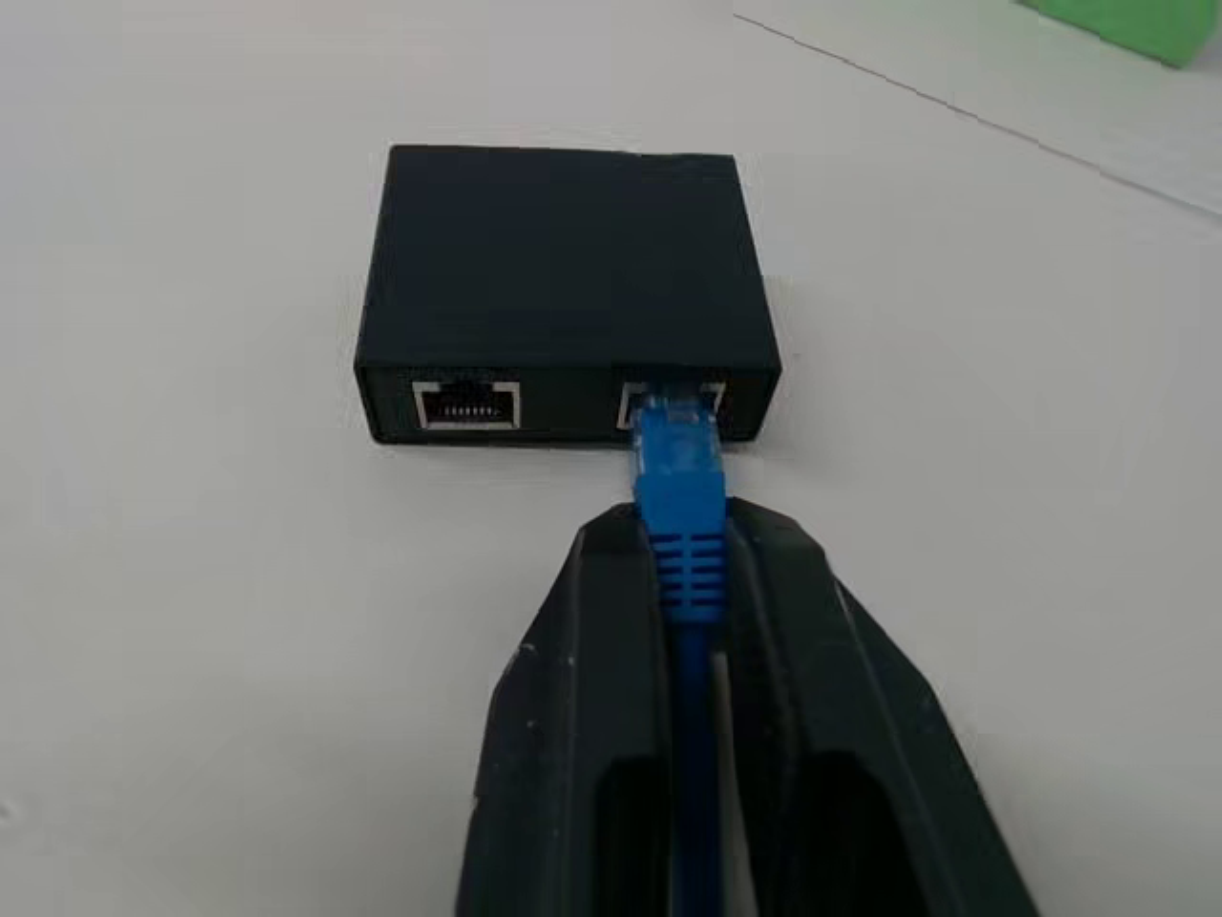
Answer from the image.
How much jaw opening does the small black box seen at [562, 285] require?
~0.058 meters
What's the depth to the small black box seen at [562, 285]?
~0.110 meters
